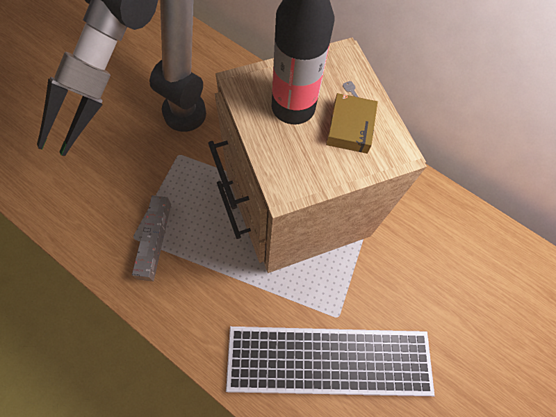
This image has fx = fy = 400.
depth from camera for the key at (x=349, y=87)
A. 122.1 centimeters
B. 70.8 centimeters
B

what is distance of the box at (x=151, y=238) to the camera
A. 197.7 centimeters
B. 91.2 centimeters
B

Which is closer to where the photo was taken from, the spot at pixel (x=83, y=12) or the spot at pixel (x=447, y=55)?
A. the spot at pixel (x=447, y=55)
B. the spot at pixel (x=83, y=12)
A

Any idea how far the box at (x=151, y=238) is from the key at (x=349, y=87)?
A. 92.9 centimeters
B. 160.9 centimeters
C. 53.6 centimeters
C

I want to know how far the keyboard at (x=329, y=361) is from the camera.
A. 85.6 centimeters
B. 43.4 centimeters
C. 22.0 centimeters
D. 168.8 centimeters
A

